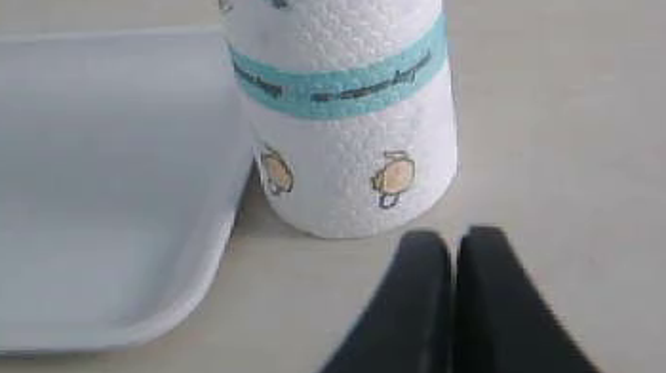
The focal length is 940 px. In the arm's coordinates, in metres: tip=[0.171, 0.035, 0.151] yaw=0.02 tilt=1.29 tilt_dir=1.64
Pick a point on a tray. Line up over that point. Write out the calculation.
Tray: pixel (50, 181)
Spot straight below the gripper: below the image
Gap right in the image ≈ -0.198 m
Gap up in the image ≈ 0.215 m
Image right, in the arm's axes = (cos(yaw), sin(yaw)) = (cos(0.02), sin(0.02)) = (1.000, 0.020)
Image up, in the arm's axes = (-sin(yaw), cos(yaw)) = (-0.020, 1.000)
Move = gap right * image right + gap up * image up = -0.198 * (1.000, 0.020) + 0.215 * (-0.020, 1.000) = (-0.202, 0.211) m
New position = tip + move = (0.171, 0.035) + (-0.202, 0.211) = (-0.031, 0.246) m
Length of the move = sqrt((-0.202)^2 + 0.211^2) = 0.292 m
Lined up to begin with (within 0.02 m)? 0.292 >= 0.02, so no
